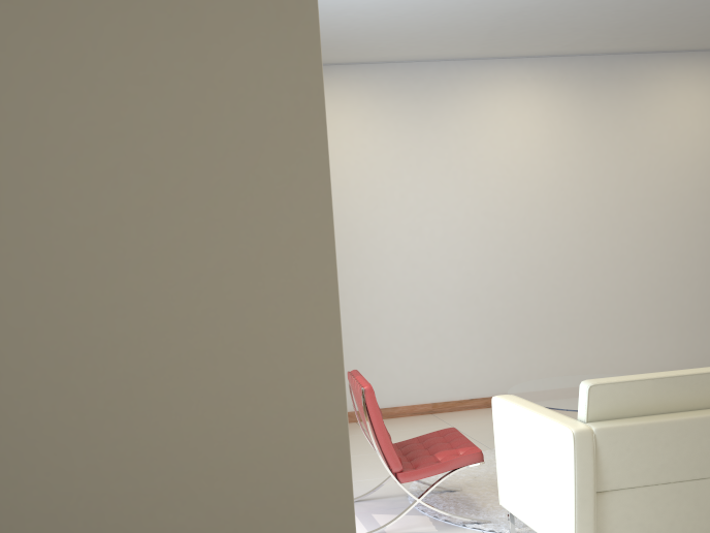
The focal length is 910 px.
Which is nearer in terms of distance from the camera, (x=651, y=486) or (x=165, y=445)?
(x=165, y=445)

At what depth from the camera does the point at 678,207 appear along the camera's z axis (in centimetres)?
882

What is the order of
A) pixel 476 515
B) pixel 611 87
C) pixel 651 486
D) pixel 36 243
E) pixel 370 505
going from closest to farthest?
pixel 36 243 → pixel 651 486 → pixel 476 515 → pixel 370 505 → pixel 611 87

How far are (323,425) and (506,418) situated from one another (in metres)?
2.71

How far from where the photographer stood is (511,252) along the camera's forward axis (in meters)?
8.47

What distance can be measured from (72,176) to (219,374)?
57 cm

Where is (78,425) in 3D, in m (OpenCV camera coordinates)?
(-0.63, 0.36, 2.07)

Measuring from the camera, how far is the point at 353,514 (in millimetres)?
2210

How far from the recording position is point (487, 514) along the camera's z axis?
527 cm

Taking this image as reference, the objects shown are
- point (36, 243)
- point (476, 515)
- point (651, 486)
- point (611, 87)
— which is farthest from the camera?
point (611, 87)

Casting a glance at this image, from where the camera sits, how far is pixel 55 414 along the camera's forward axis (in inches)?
81.1

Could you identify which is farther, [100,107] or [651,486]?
[651,486]

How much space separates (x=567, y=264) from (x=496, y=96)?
169 cm

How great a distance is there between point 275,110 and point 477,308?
643 cm

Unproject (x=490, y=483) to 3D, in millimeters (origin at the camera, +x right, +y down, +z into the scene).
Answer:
(856, 1372, 5895)

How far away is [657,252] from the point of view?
878 cm

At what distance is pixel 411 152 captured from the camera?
826 cm

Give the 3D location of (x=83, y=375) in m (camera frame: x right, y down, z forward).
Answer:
(-0.62, 0.25, 2.07)

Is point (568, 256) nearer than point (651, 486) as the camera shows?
No

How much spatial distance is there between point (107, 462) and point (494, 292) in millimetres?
6618

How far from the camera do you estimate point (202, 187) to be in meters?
2.12

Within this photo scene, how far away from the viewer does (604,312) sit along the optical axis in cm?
867

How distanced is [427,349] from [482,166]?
5.71 feet
